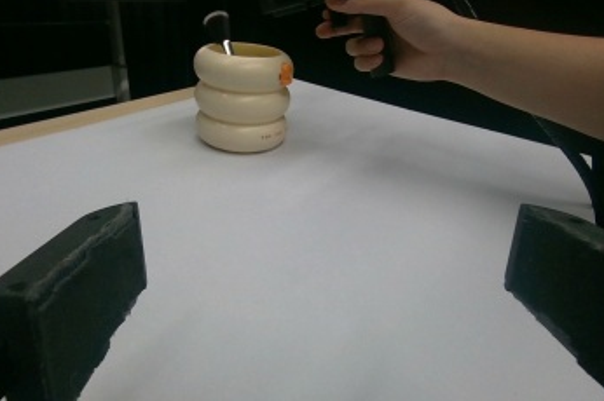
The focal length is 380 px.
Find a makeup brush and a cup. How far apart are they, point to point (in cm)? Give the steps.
Makeup brush: pixel (219, 18), depth: about 39.2 cm
Cup: pixel (241, 91), depth: about 36.6 cm
Gap across the image: about 8.8 cm
Depth gap = 39.2 - 36.6 = 2.6 cm
Straight-line distance = sqrt(gap across the image^2 + depth gap^2) = sqrt(8.8^2 + 2.6^2) = 9.2 cm
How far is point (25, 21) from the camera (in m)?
1.519
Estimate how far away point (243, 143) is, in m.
0.390
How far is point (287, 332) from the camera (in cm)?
21.2
